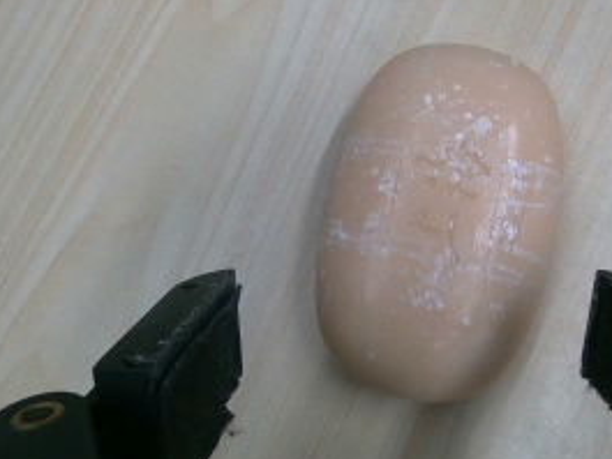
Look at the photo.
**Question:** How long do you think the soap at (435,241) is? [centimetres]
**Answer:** 8.7 centimetres

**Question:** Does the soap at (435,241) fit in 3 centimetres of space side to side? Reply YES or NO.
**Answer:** NO

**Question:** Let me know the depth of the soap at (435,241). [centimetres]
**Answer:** 11.5 centimetres

